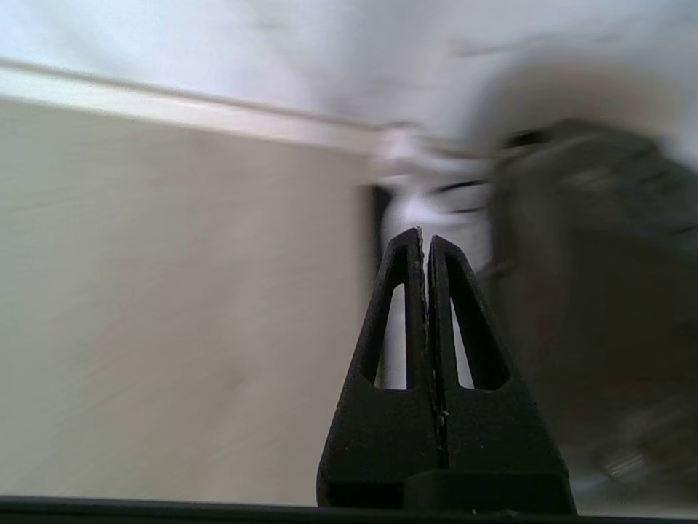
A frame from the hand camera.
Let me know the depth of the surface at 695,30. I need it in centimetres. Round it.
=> Estimated at 55 centimetres.
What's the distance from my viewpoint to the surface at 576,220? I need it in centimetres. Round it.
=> Estimated at 44 centimetres.
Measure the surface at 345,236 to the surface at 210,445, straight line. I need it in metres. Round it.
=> Straight line: 0.29 metres.
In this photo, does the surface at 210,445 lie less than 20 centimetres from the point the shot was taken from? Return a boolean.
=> false
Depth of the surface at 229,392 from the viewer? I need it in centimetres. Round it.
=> Approximately 46 centimetres.
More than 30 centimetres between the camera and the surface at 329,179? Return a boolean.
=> true
